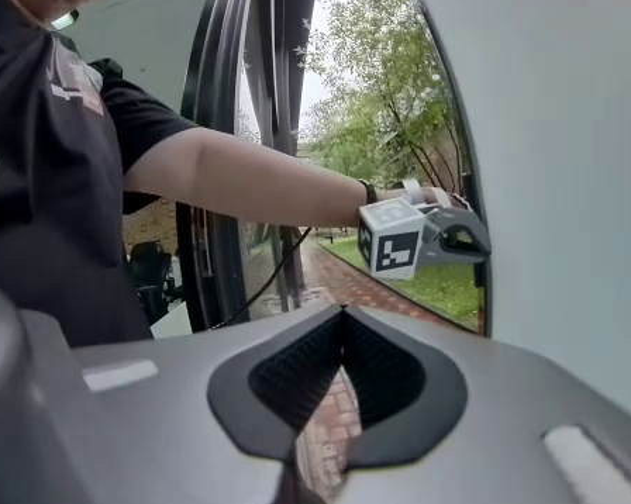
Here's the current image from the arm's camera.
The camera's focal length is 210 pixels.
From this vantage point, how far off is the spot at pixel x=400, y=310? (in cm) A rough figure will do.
217 cm.

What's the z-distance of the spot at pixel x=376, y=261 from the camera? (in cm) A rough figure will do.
24 cm.

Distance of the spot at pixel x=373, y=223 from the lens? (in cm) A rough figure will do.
24 cm.

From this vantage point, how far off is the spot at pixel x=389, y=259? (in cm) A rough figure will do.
24 cm.

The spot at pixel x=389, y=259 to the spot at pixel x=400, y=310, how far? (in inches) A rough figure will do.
86 in.

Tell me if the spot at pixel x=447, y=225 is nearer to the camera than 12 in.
Yes.

